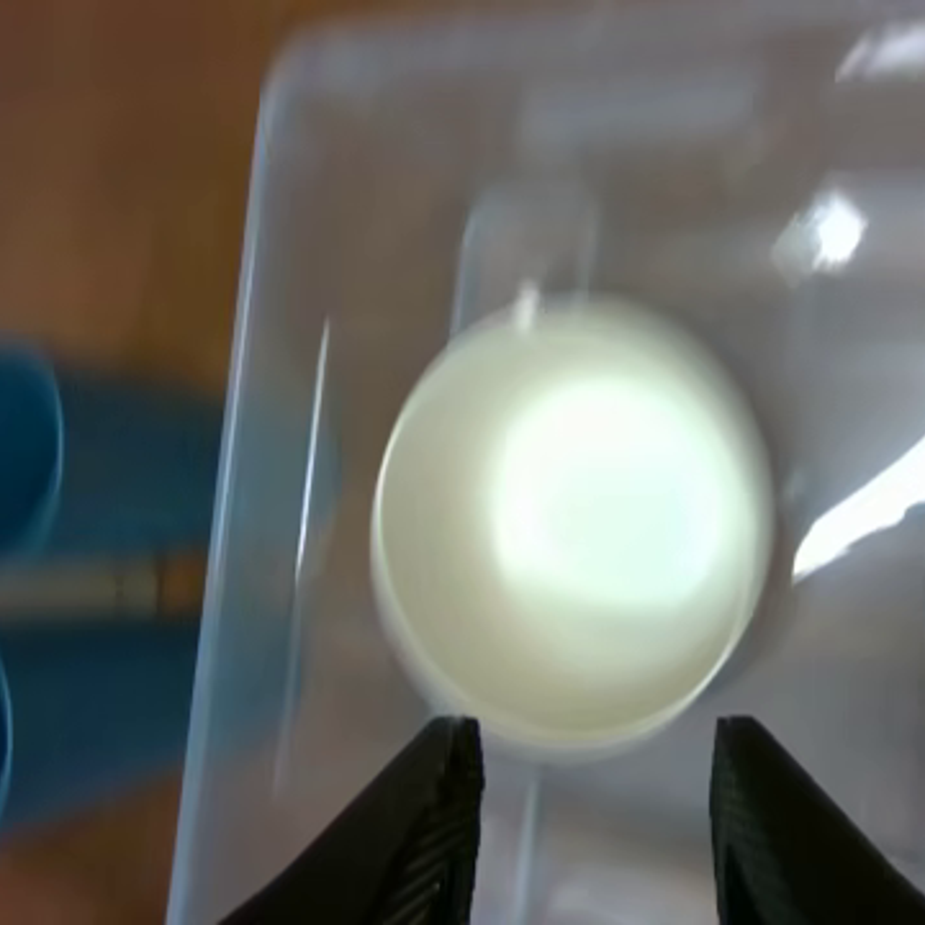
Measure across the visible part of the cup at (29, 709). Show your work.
Real span ≈ 8.0 cm
Opposite edges: (26, 826), (33, 620)
Span in the image = √((33 − 26)² + (826 − 620)²) = 206 px
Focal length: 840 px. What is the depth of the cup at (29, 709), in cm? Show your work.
Distance = focal length × real span / span in the image = 840 × 8.0 / 206 = 32.6 cm
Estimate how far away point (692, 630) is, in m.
0.361
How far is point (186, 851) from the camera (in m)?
0.305
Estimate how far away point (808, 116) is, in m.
0.370
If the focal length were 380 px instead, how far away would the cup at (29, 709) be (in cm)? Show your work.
Distance = focal length × real span / span in the image = 380 × 8.0 / 206 = 14.8 cm
